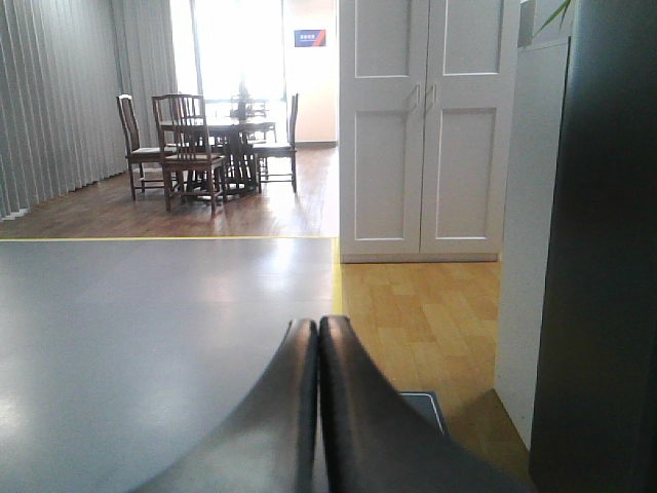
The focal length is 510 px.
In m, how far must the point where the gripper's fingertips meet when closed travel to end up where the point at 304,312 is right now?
2.164

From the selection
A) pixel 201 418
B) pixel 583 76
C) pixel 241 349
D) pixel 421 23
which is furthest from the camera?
pixel 421 23

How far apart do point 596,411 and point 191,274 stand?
219.8 cm

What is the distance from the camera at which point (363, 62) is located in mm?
2514

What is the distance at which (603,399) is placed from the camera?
892 millimetres

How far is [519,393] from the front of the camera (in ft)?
4.795

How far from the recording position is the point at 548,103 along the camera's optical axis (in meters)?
1.174

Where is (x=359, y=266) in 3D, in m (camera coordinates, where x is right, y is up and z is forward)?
(0.241, -0.210, 2.757)

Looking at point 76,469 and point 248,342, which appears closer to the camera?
point 76,469

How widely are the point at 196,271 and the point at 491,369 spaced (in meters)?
1.650

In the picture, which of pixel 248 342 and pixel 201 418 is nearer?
pixel 201 418

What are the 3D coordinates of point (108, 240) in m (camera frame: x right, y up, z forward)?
(-1.410, -0.086, 3.470)

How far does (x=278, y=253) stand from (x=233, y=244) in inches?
13.95

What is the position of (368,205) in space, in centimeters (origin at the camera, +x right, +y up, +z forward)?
(28.2, 11.9, 271.5)

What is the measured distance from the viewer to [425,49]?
97.97 inches

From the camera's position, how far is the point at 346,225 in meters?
2.741

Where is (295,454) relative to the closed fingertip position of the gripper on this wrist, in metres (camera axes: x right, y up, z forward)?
(-0.003, 0.001, -0.055)

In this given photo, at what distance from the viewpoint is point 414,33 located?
247.1cm

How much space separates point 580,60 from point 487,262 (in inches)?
75.04

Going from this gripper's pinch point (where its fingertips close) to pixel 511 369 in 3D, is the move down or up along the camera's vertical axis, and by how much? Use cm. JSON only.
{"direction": "down", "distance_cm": 39.2}

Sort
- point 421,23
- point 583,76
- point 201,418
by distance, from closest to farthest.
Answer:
1. point 583,76
2. point 201,418
3. point 421,23

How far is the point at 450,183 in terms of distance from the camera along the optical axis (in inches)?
104.74

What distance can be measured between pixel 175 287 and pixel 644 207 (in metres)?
2.241

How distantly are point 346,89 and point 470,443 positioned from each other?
5.667 ft

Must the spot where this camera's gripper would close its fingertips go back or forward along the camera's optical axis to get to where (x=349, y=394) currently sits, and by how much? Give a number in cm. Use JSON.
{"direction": "back", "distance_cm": 3.8}

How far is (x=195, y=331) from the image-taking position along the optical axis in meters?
2.134

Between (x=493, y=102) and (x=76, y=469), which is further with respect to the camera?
(x=493, y=102)
